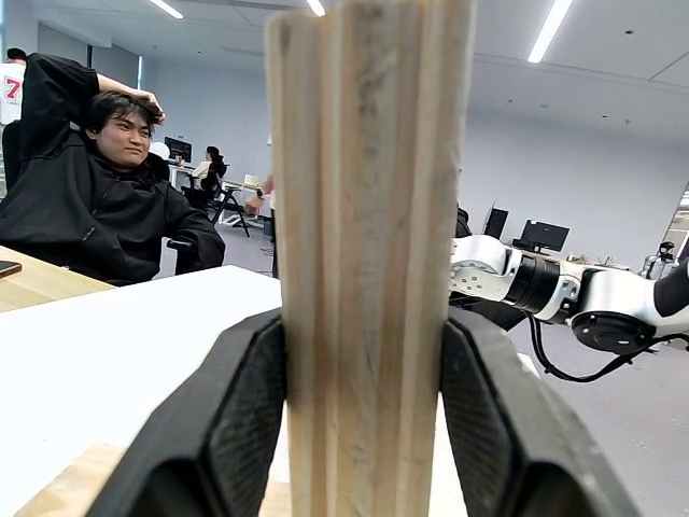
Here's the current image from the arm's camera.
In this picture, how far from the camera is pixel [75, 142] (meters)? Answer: about 1.013 m
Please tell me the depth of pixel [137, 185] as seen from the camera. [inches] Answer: about 43.5 in
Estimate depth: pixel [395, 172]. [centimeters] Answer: about 7.2 cm
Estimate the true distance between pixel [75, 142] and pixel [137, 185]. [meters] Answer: about 0.195 m
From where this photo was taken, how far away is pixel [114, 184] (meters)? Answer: about 1.059 m
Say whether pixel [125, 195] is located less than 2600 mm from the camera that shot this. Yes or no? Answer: yes
